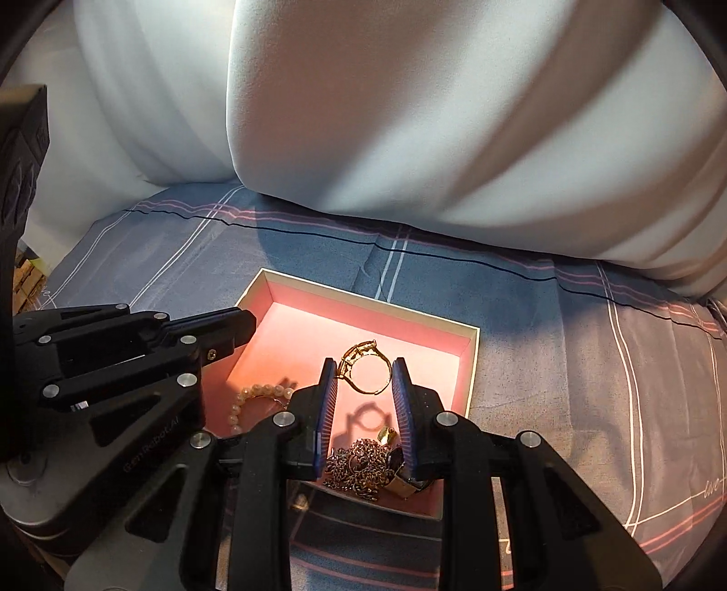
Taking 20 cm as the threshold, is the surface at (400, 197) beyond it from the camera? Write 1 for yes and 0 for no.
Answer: 1
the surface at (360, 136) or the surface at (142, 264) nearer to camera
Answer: The surface at (360, 136).
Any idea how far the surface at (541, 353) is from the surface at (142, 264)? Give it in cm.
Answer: 53.9 cm.
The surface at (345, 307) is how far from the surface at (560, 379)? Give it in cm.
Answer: 21.3 cm.
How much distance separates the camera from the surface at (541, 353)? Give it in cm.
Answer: 23.0 cm.
